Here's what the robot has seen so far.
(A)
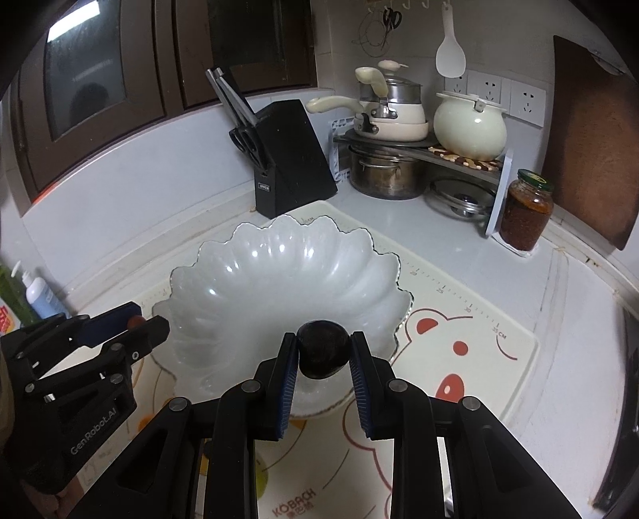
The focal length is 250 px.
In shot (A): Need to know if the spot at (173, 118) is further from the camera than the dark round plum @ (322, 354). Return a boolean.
true
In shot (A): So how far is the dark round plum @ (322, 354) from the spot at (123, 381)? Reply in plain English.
Around 95 millimeters, point to point.
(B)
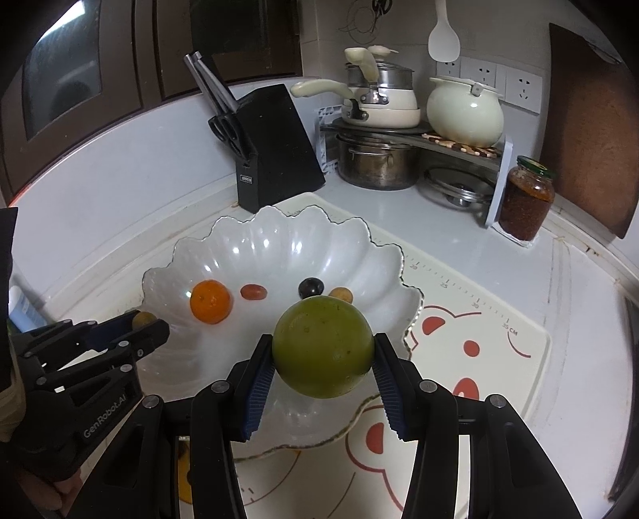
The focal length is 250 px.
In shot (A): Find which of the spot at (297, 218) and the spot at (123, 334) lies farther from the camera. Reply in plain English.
Farther: the spot at (297, 218)
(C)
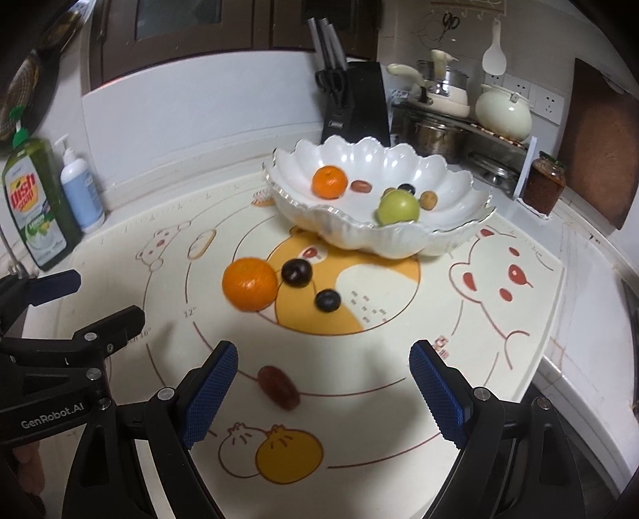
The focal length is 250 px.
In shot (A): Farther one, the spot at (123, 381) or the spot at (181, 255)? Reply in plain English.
the spot at (181, 255)
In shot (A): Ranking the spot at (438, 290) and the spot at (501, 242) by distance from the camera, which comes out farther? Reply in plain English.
That would be the spot at (501, 242).
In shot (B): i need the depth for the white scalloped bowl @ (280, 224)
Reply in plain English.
Roughly 306 millimeters from the viewpoint.
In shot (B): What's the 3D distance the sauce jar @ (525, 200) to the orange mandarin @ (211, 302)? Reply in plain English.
Just about 492 millimeters.
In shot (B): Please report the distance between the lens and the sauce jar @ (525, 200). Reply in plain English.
Roughly 299 millimeters.
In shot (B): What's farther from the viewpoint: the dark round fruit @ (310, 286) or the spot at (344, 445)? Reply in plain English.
The farther one is the dark round fruit @ (310, 286).
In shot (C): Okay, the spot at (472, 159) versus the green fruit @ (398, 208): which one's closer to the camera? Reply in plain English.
The green fruit @ (398, 208) is nearer.
